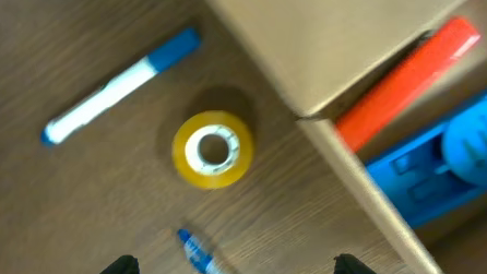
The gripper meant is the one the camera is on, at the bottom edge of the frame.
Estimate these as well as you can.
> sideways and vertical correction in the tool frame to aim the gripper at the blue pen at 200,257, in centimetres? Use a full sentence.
It's 3.0 centimetres left and 11.9 centimetres down in the gripper's frame.
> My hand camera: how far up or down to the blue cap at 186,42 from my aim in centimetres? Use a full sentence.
Aligning the fingers with the blue cap at 186,42, as seen in the wrist camera, takes a vertical move of 2.9 centimetres up.
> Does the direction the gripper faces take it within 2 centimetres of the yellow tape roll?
nope
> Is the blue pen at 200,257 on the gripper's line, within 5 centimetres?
nope
